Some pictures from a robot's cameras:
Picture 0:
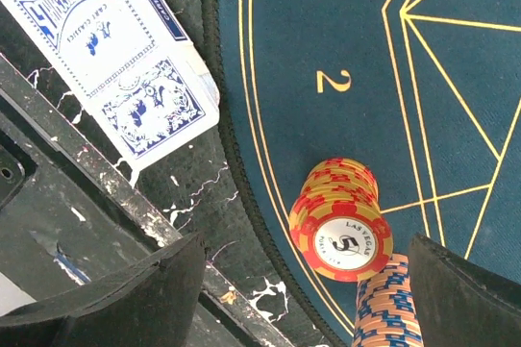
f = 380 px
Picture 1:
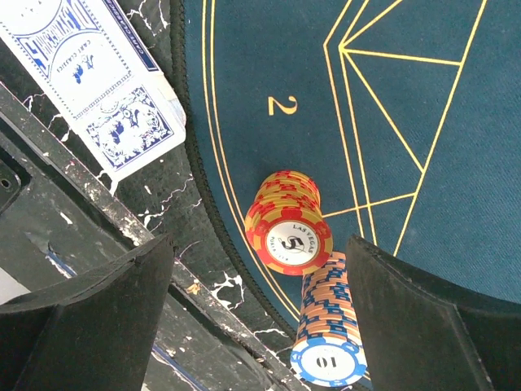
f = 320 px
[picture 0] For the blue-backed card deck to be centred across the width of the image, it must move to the right.
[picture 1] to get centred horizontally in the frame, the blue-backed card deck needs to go right.
